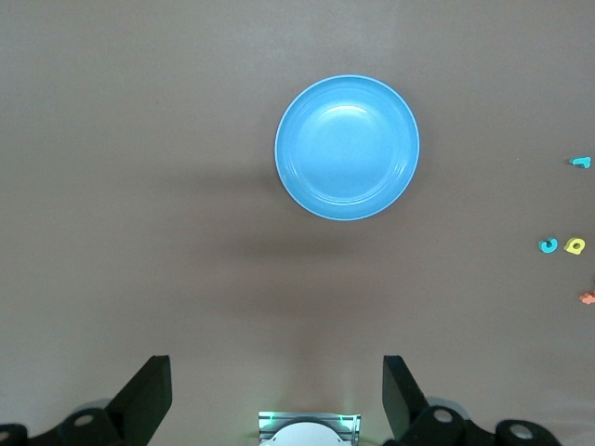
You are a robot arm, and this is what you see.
Operator: Determine the displacement, expressed in the gripper frame, that brings the fingertips to the blue plate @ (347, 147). (Unit: centimetres) Reply in plain English.
Robot: In gripper coordinates, the offset from the fingertips to the blue plate is 7.6cm to the right, 14.4cm up and 35.8cm forward.
